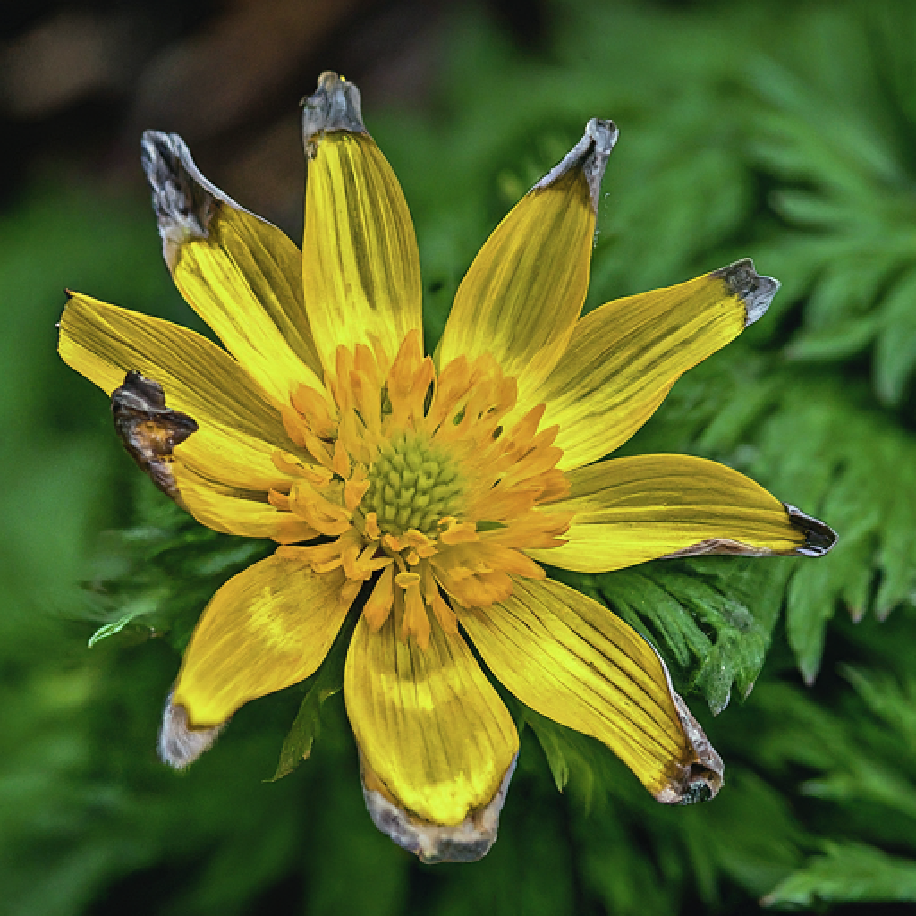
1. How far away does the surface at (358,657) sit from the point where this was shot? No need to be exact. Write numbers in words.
eight centimetres
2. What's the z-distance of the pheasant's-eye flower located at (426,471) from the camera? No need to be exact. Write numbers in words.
nine centimetres
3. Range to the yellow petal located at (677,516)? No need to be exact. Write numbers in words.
eight centimetres
